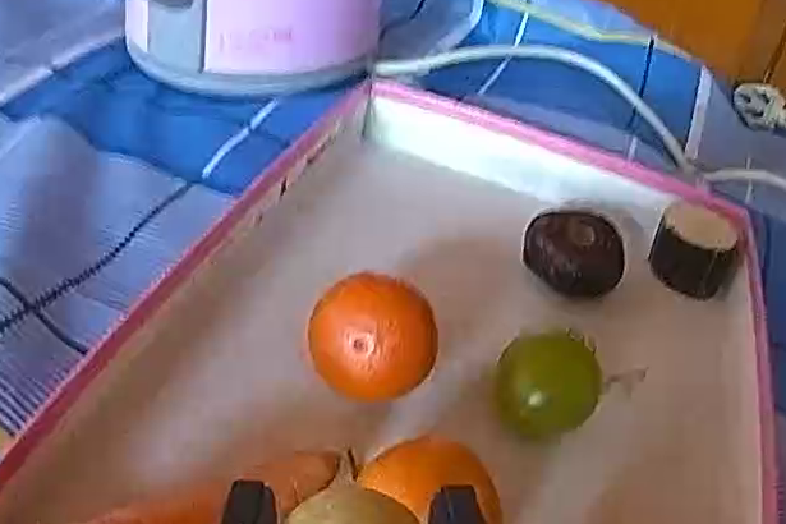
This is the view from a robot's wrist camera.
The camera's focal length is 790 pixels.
camera fixed. does the green fruit at column 548, row 375 move left or right to get centred horizontally?
=> Left
Is the width of the orange at column 371, row 334 too great for fingers that open to 8.8 cm?
=> Nope
Which direction, right or left, gets the orange at column 371, row 334 over to the green fruit at column 548, row 375?
=> Right
